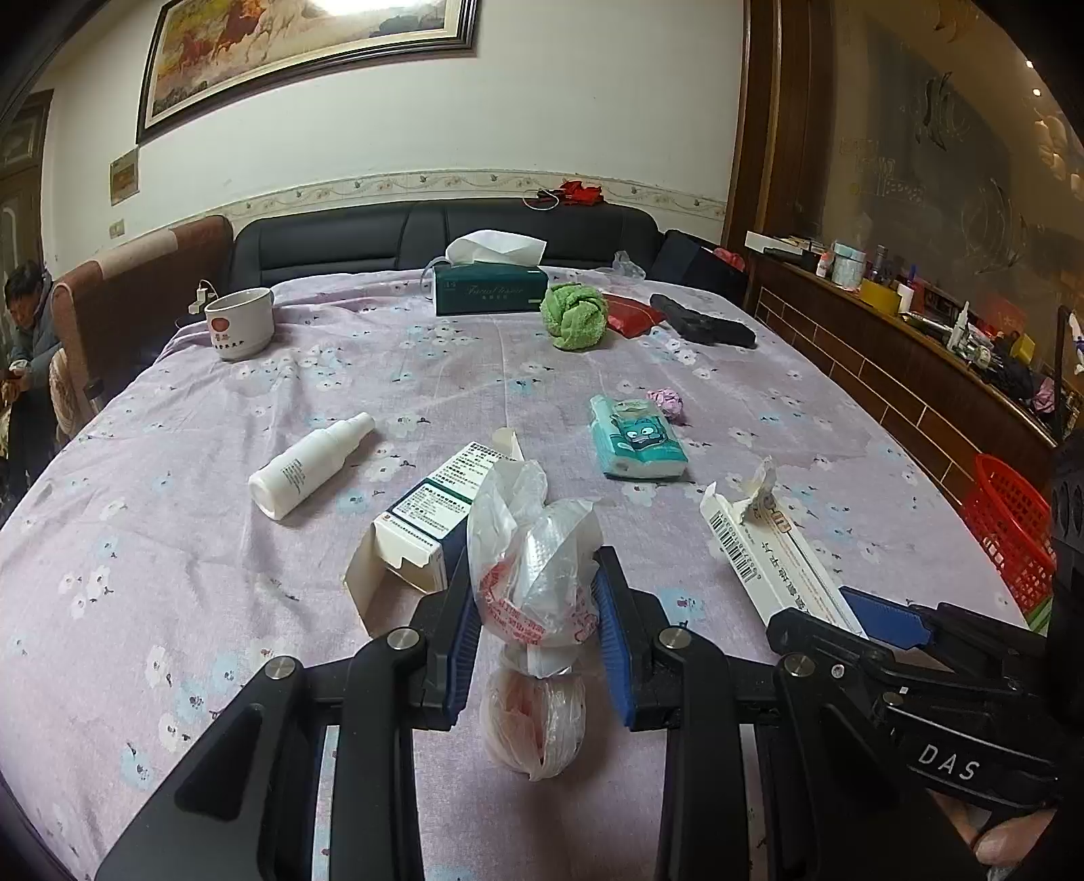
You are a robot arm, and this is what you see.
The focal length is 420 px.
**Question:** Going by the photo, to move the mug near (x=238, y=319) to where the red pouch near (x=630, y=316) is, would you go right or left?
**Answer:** Right.

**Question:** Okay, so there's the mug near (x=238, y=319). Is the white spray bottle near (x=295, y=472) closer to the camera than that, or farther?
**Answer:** Closer.

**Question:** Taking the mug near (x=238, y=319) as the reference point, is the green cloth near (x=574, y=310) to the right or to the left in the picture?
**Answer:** Right.

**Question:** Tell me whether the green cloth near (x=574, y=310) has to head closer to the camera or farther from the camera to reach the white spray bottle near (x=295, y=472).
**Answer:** Closer.

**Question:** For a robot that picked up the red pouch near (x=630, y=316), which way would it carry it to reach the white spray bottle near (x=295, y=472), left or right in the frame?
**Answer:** Left.

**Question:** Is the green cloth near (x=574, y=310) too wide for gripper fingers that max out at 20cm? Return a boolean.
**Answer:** False

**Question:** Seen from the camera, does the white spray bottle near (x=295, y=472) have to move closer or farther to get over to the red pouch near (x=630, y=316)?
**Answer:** Farther.

